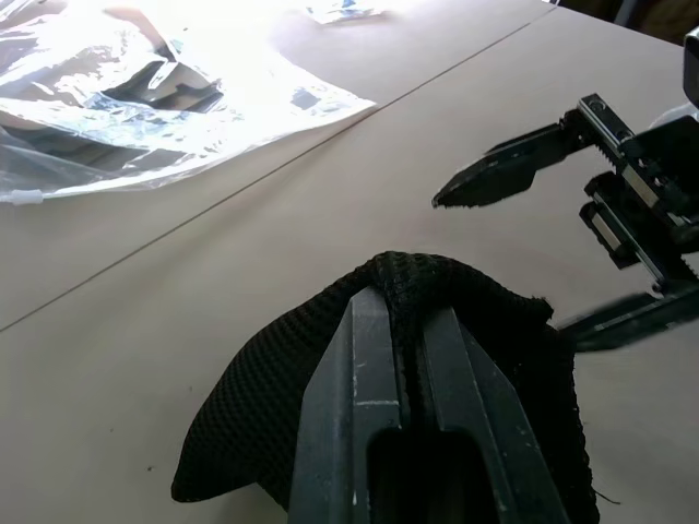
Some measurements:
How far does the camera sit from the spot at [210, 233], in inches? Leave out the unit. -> 10.4
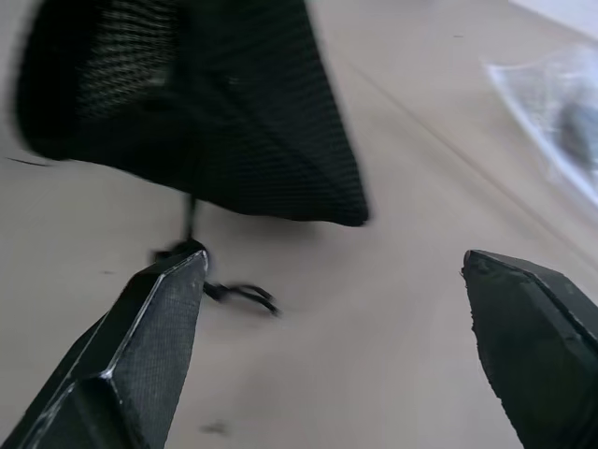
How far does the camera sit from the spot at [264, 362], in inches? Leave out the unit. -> 4.8
